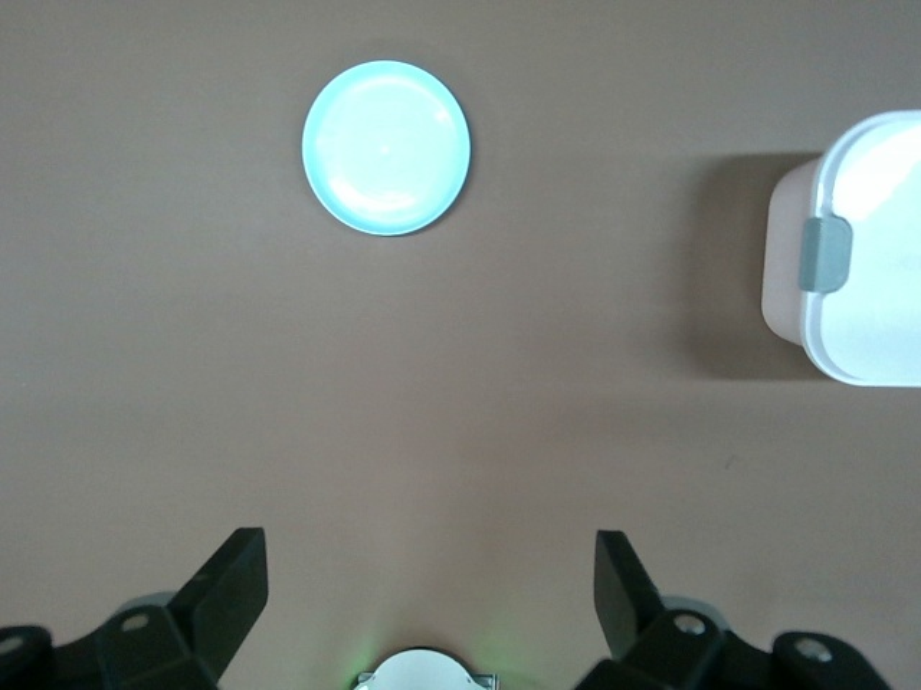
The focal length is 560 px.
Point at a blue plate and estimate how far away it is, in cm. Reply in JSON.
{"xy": [384, 130], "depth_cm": 62.1}
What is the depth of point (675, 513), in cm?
69.6
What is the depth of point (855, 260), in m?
0.486
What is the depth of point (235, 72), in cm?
62.1
